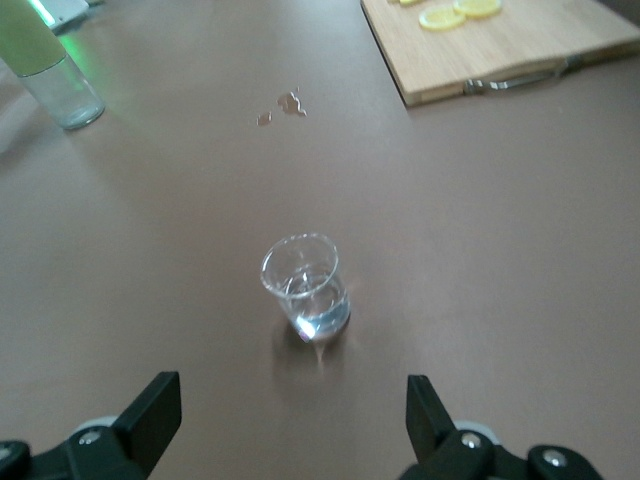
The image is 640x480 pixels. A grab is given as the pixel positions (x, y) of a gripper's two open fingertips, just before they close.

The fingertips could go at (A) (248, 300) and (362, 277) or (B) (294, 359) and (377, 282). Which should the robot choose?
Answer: A

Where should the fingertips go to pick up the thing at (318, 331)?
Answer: [[268, 326], [353, 260]]

